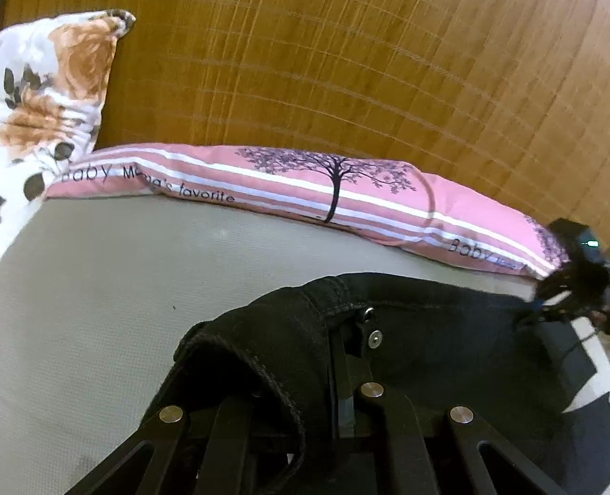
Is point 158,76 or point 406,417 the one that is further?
point 158,76

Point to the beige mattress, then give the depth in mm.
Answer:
(89,296), 224 mm

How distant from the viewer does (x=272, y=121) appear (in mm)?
472

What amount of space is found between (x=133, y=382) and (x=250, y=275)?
16.2 cm

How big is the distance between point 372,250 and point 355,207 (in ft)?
0.22

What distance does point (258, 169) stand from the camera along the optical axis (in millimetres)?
346

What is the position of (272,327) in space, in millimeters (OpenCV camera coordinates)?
(-10, 25, 90)

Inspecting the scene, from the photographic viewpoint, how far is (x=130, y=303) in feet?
0.77

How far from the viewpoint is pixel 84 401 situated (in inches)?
6.16

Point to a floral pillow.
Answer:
(13,125)

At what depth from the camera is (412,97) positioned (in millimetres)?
435

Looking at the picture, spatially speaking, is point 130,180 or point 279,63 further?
point 279,63

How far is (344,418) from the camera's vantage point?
68 mm

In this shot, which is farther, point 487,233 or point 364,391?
point 487,233

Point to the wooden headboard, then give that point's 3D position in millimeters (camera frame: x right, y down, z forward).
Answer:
[360, 54], at (87, -312, 390)

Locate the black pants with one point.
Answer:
(445,338)

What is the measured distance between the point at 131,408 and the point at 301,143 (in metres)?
0.47

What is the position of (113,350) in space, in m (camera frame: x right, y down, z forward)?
(-0.164, 0.087, 0.199)

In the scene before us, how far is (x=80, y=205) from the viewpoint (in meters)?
0.30

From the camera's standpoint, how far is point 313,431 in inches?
2.74

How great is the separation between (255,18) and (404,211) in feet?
1.23

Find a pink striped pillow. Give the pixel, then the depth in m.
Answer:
(313, 187), 0.353 m
